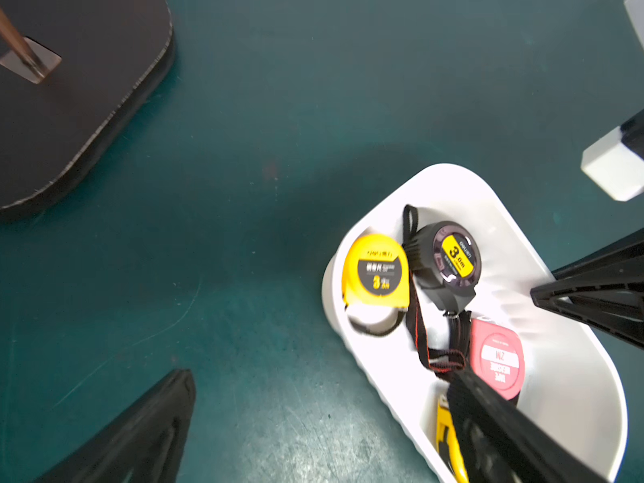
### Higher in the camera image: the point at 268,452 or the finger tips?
The finger tips.

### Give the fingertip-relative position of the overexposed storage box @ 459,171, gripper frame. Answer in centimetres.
10.1 cm right, then 3.6 cm up, then 13.7 cm forward.

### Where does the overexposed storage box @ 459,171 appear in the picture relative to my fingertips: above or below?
Above.

